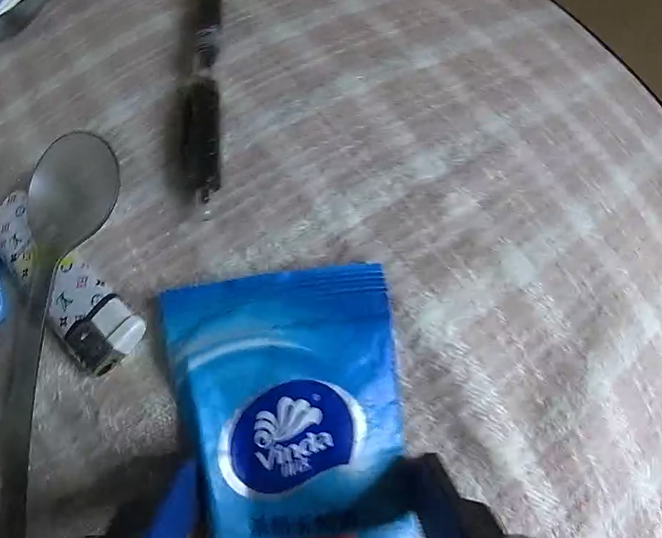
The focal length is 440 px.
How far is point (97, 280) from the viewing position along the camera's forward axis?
0.441 ft

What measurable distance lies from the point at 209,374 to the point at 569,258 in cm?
14.0

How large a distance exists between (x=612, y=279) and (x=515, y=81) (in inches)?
4.22

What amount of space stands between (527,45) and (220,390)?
0.24 metres

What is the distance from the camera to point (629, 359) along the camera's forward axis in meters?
0.14

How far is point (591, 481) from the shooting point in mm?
126

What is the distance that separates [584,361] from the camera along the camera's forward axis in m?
0.14

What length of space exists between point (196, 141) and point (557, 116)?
0.543 feet

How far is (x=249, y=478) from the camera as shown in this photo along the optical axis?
111mm

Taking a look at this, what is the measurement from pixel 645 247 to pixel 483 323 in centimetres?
9.7

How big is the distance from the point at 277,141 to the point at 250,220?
0.123ft

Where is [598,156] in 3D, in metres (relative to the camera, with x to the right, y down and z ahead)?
(0.128, -0.060, 0.181)

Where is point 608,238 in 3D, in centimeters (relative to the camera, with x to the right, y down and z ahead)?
(11.9, -1.9, 16.3)

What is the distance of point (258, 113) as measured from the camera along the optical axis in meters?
0.18

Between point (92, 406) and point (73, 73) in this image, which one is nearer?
point (92, 406)

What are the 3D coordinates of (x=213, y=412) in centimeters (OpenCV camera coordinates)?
(-3.3, 4.0, 11.7)

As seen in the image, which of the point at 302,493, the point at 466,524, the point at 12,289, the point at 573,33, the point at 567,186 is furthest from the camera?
the point at 573,33

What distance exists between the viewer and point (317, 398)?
0.12m

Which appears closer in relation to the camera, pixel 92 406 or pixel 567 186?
pixel 92 406

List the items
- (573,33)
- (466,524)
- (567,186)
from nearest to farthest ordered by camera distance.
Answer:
(466,524), (567,186), (573,33)

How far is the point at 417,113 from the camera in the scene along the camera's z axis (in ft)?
0.59

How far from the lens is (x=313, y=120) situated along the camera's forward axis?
6.96 inches

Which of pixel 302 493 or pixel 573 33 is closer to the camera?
pixel 302 493
